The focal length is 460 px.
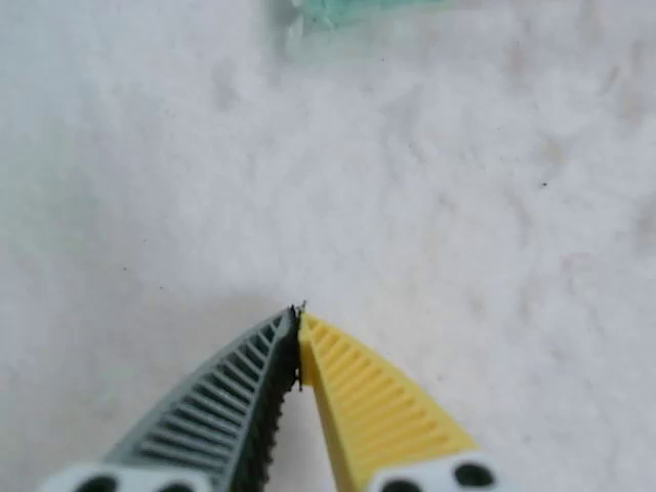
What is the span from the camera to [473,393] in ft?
0.43

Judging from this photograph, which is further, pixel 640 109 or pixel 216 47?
pixel 216 47

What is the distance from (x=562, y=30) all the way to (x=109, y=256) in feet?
0.54

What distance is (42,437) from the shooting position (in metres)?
0.15

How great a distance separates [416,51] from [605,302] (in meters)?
0.10

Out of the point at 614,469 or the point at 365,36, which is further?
the point at 365,36

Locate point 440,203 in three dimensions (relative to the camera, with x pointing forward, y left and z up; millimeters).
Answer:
(143, -35, 14)

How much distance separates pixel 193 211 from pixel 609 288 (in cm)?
12.8

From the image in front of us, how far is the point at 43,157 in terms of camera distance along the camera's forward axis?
166 mm

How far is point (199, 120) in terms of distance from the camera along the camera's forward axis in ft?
0.53

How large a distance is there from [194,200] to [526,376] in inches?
4.55

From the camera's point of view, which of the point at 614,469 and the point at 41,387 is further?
the point at 41,387

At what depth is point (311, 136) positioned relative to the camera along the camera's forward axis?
0.15 meters

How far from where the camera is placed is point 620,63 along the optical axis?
14.2 centimetres

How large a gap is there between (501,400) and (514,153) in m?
0.07

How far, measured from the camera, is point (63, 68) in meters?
0.17

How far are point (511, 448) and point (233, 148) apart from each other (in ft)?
0.41

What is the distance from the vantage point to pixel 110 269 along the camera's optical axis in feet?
0.51

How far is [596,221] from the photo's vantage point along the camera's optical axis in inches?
5.29

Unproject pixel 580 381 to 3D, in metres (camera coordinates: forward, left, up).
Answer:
(0.128, -0.070, -0.037)

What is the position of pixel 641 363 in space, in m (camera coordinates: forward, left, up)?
(0.125, -0.085, -0.031)
